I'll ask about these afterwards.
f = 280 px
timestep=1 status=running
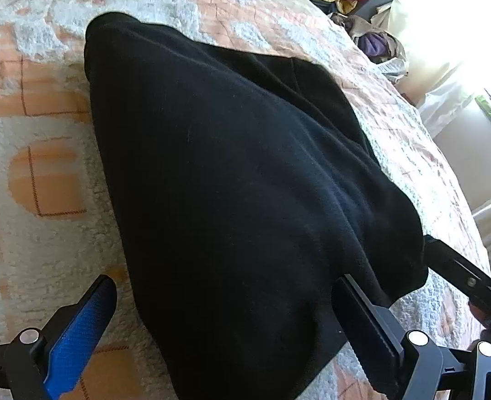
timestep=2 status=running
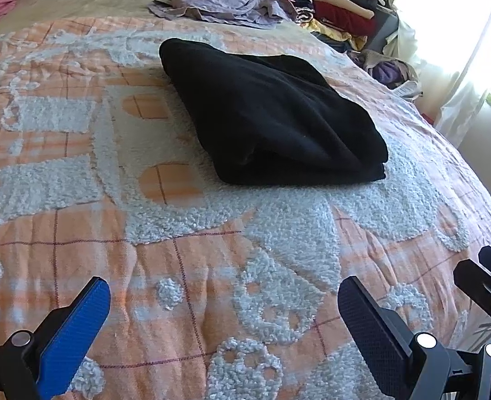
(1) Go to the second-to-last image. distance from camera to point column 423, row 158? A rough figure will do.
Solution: 0.42 meters.
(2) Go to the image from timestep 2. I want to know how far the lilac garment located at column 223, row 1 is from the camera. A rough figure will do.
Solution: 0.72 meters.
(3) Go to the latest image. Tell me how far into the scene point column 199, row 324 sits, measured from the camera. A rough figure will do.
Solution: 0.15 meters.
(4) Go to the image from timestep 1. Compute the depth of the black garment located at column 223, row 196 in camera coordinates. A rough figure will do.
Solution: 0.10 meters.
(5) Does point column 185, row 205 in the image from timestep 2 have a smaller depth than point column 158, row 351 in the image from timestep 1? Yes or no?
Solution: No.
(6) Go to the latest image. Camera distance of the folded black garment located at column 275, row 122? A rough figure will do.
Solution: 0.21 meters.
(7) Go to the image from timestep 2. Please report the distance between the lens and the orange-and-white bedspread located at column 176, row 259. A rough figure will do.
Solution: 0.17 meters.
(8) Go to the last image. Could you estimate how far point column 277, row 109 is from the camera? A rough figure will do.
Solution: 0.23 meters.
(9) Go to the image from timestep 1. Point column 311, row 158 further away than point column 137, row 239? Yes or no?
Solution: Yes.
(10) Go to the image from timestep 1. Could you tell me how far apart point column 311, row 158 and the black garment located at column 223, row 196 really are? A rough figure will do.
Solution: 0.06 meters.
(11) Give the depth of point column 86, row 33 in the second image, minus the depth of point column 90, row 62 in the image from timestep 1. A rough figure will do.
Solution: 0.27 meters.
